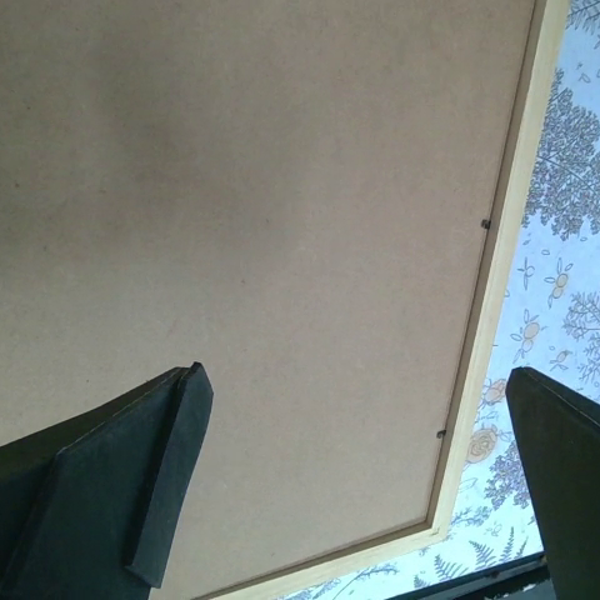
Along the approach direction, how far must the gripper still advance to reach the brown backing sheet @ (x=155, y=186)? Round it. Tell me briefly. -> 8 cm along the approach axis.
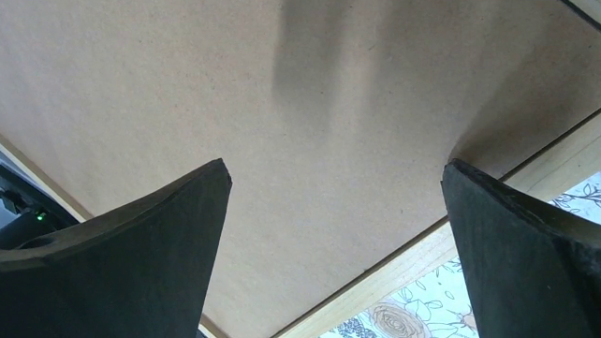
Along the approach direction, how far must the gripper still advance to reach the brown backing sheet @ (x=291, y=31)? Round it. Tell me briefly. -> 5 cm along the approach axis.
